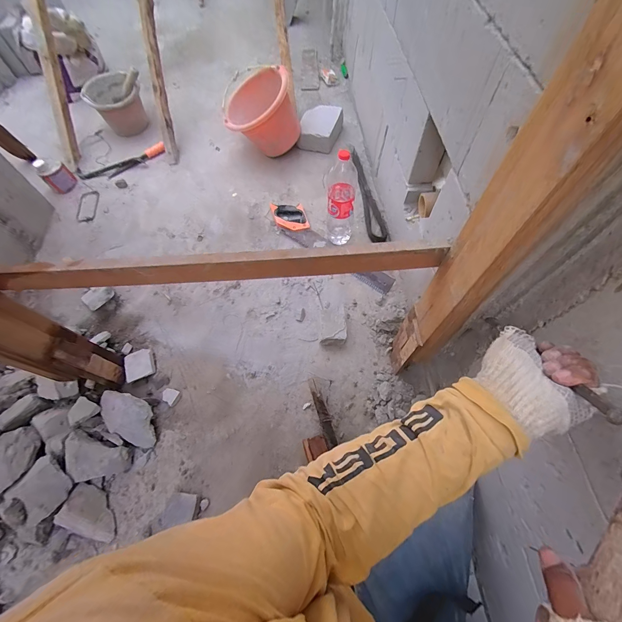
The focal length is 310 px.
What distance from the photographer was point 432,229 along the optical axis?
731 mm

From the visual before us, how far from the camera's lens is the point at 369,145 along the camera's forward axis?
1.17 meters

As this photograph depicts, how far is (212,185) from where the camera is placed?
1.19 m

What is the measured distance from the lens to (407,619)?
1.329 ft

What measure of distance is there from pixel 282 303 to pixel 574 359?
2.487 ft

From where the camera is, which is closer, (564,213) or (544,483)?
(564,213)

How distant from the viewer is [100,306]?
955mm

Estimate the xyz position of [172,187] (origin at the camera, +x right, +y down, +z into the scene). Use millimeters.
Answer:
(-537, -478, 1195)

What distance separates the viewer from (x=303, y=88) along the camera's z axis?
142.8 centimetres

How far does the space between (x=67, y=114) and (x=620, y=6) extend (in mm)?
1623

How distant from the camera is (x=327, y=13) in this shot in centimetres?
141.2

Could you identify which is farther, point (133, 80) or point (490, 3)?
point (133, 80)

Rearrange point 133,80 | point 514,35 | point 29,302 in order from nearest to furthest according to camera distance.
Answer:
point 514,35, point 29,302, point 133,80

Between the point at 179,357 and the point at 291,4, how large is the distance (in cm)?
194.9

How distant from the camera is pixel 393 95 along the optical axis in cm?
88.6

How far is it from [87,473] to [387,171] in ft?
3.94

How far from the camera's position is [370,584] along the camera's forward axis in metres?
0.42

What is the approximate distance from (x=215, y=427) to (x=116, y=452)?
0.23m

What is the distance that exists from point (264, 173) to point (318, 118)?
0.963 ft

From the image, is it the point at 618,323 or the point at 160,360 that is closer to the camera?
the point at 618,323

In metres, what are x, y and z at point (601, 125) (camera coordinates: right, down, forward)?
(0.219, -0.140, 0.232)

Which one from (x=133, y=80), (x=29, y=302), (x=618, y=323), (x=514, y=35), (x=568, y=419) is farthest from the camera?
(x=133, y=80)

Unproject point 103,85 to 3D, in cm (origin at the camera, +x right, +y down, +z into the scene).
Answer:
(-85.9, -92.9, 127.1)
